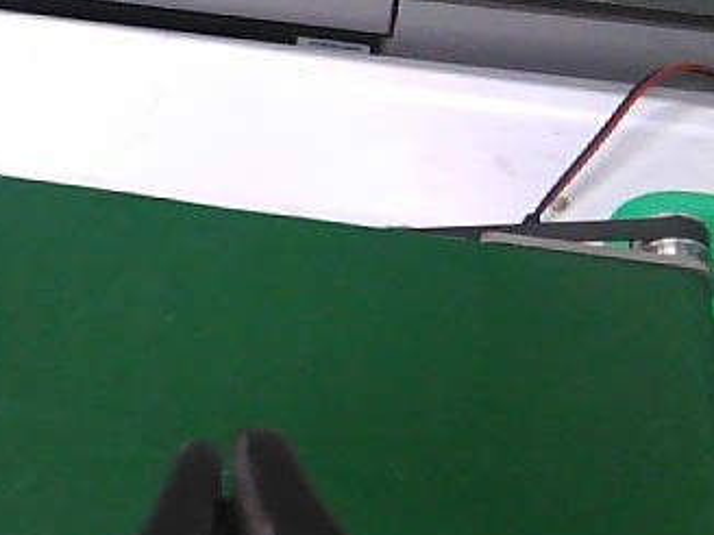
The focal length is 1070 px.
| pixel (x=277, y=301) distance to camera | 35.9 centimeters |
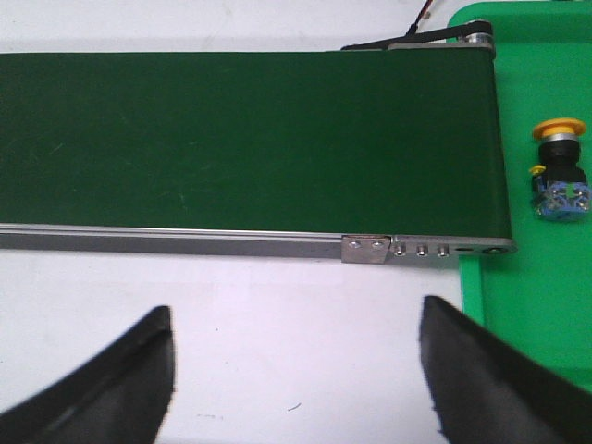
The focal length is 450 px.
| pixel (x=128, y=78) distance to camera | 36.2 centimeters |
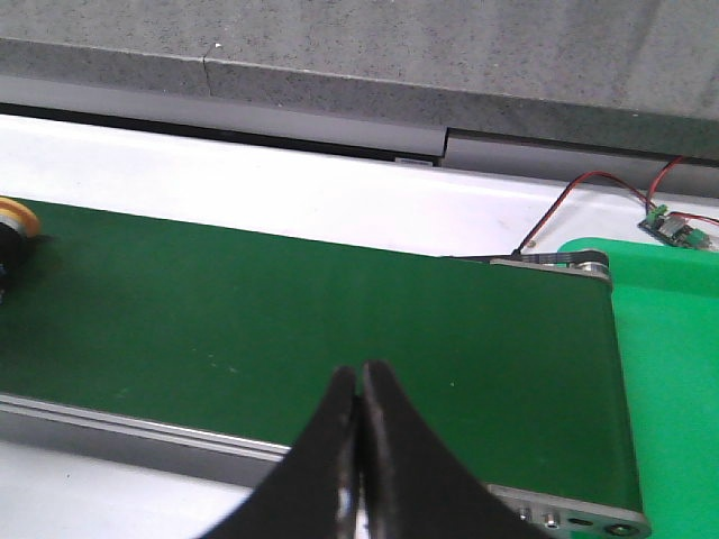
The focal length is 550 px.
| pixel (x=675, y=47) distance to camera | 53.5 centimeters |
